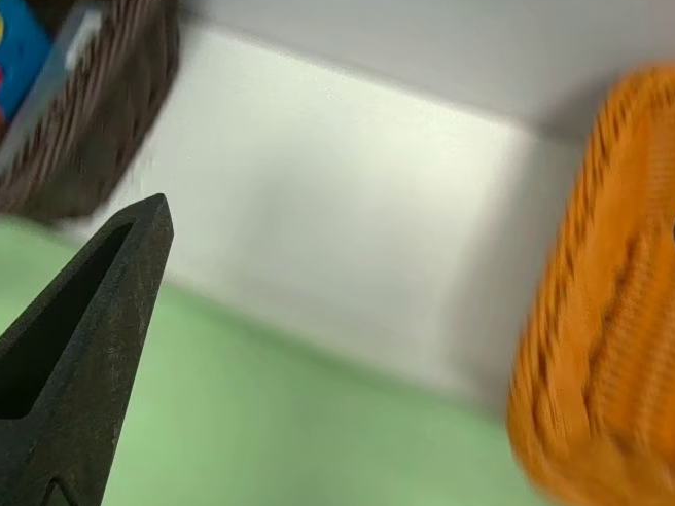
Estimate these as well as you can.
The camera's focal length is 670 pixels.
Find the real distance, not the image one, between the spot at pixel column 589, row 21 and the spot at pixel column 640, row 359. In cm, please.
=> 16.1cm
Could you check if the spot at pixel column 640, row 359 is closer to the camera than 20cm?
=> No
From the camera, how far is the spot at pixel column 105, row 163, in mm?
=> 357mm
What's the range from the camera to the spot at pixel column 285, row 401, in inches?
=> 13.0in
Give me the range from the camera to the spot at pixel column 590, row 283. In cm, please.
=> 27.8cm
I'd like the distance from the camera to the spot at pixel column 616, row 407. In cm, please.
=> 30.6cm
